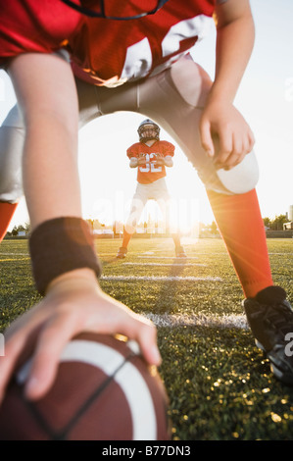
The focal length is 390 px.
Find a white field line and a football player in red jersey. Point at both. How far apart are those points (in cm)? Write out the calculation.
White field line: at (159, 279), depth ≈ 209.1 cm
Football player in red jersey: at (150, 180), depth ≈ 396.2 cm
Offset in the image plane ≈ 76.0 cm
Depth offset = 396.2 - 209.1 = 187.1 cm
Straight-line distance = sqrt(offset in the image plane^2 + depth offset^2) = sqrt(76.0^2 + 187.1^2) = 201.9 cm
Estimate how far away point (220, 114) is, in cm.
75.7
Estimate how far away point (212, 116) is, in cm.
76.8
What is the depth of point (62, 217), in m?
0.536
